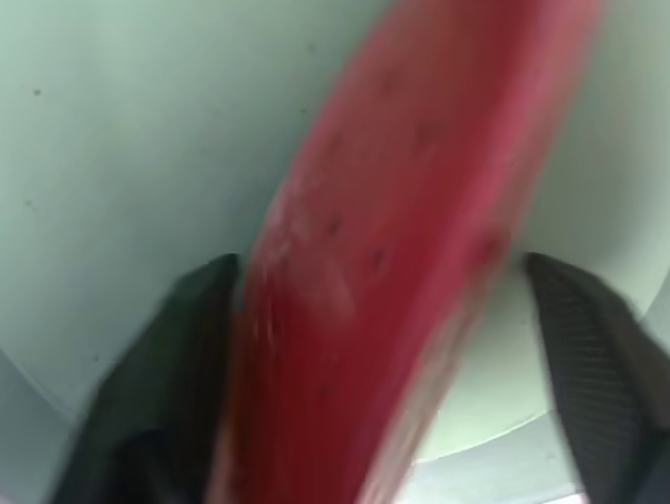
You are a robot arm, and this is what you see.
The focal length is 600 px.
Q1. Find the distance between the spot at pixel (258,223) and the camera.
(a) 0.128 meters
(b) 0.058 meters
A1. (a) 0.128 meters

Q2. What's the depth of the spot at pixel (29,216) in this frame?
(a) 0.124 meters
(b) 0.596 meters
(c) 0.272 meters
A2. (a) 0.124 meters

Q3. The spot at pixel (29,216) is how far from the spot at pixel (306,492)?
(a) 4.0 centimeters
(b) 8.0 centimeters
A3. (b) 8.0 centimeters

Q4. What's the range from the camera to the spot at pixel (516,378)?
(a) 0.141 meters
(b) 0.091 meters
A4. (a) 0.141 meters

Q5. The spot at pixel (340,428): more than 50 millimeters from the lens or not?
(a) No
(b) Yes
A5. (b) Yes

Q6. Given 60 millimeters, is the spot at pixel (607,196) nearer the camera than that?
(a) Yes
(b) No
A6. (b) No

